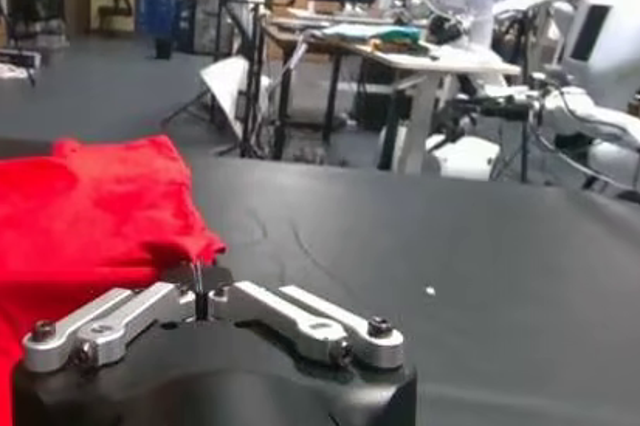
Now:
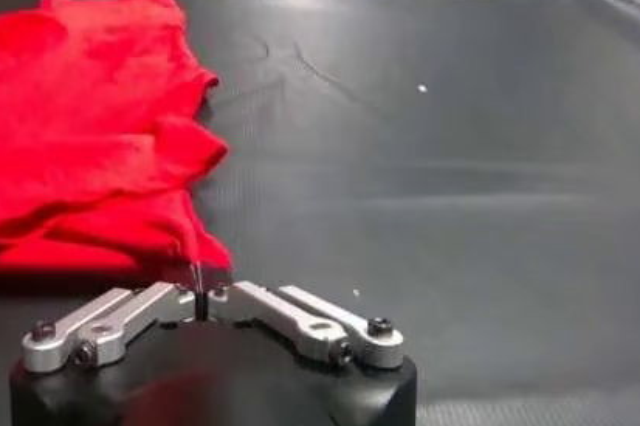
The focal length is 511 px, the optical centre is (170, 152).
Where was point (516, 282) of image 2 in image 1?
out of view
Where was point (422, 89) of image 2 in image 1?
[429, 290]
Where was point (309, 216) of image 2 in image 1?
out of view
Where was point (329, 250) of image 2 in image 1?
out of view
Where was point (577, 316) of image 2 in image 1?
out of view
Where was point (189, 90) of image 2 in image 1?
hidden
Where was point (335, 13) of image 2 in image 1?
[331, 192]
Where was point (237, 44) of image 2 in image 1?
[233, 221]
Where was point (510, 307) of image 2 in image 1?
out of view
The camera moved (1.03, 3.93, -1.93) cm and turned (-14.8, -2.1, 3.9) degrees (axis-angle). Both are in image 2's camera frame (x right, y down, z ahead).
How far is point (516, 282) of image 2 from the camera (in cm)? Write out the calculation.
Match in image 1: out of view, so can't triangulate
Estimated depth ~ 23.6 cm
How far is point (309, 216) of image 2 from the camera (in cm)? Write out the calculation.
Match in image 1: out of view, so can't triangulate
Estimated depth ~ 27.9 cm
